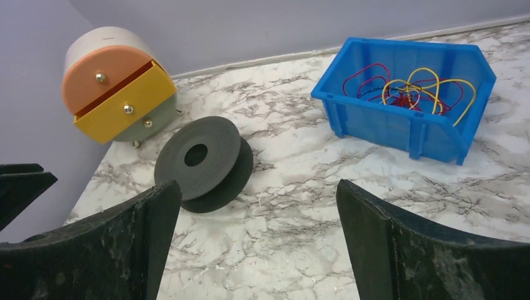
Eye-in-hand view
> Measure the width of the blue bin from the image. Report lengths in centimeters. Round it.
I'd estimate 18 centimetres.
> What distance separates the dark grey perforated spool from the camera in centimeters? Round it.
It's roughly 58 centimetres from the lens.
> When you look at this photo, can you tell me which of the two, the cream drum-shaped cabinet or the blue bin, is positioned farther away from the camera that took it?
The cream drum-shaped cabinet is more distant.
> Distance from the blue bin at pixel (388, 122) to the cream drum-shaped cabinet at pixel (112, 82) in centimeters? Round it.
~57 centimetres
